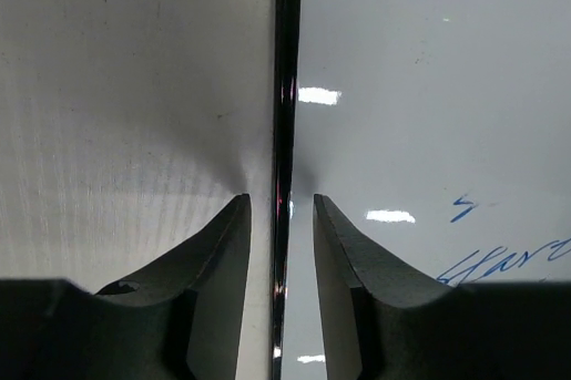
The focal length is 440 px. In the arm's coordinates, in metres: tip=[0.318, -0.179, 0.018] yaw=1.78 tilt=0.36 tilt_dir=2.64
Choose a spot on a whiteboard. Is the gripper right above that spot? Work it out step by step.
Whiteboard: pixel (466, 124)
Where the gripper would land: (275, 188)
Error right in the image ≈ 0.071 m
Error up in the image ≈ 0.017 m
Image right, in the arm's axes = (cos(yaw), sin(yaw)) = (cos(1.78), sin(1.78)) = (-0.208, 0.978)
Image up, in the arm's axes = (-sin(yaw), cos(yaw)) = (-0.978, -0.208)
Move = error right × image right + error up × image up = 0.071 × (-0.208, 0.978) + 0.017 × (-0.978, -0.208) = (-0.031, 0.066) m
Goal = tip + move = (0.318, -0.179) + (-0.031, 0.066) = (0.287, -0.113) m
Distance to move = √((-0.031)² + 0.066²) = 0.073 m
Lined up (within 0.02 m)? 0.073 ≥ 0.02, so no
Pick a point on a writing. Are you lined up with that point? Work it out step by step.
Writing: pixel (476, 267)
Where the gripper would land: (275, 188)
Error right in the image ≈ 0.100 m
Error up in the image ≈ -0.071 m
Image right, in the arm's axes = (cos(yaw), sin(yaw)) = (cos(1.78), sin(1.78)) = (-0.208, 0.978)
Image up, in the arm's axes = (-sin(yaw), cos(yaw)) = (-0.978, -0.208)
Move = error right × image right + error up × image up = 0.100 × (-0.208, 0.978) + (-0.071) × (-0.978, -0.208) = (0.049, 0.113) m
Goal = tip + move = (0.318, -0.179) + (0.049, 0.113) = (0.367, -0.066) m
Distance to move = √(0.049² + 0.113²) = 0.123 m
Lined up (within 0.02 m)? 0.123 ≥ 0.02, so no
